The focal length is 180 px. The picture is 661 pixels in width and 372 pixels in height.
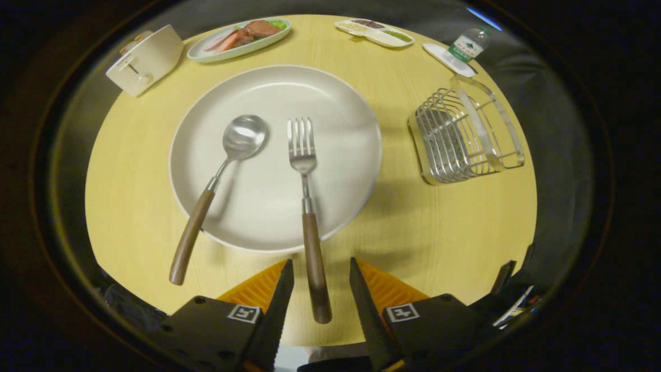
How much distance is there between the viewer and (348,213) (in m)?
0.142

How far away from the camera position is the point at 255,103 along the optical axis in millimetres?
175

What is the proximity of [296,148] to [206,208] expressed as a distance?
0.344ft

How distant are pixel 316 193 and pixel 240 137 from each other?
9.9 centimetres

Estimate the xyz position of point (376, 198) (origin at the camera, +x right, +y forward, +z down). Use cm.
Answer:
(4.6, 17.8, 1.4)

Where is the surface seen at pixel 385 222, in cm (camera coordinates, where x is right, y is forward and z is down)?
(5.5, 17.3, 4.1)

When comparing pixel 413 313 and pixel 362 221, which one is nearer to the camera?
pixel 413 313

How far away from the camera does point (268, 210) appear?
0.159 m

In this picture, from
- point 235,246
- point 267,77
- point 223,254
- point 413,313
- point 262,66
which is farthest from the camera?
point 262,66

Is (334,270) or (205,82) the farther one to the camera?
(205,82)

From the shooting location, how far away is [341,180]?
0.166 m

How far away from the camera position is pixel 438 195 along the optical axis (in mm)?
186

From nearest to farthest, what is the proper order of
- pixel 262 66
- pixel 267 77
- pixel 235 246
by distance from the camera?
pixel 235 246 → pixel 267 77 → pixel 262 66

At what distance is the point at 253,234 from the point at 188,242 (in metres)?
0.059

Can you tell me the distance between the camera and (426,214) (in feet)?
0.590

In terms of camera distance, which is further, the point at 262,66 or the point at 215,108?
the point at 262,66

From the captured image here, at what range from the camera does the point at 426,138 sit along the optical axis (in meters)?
0.171

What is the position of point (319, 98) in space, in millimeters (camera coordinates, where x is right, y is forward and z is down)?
(-12, 183, -113)

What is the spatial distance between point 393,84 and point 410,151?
0.129 metres

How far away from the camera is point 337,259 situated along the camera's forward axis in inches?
6.32

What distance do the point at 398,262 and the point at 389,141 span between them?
0.495ft

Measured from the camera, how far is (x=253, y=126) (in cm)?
16.6

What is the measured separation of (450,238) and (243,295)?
8.62 inches
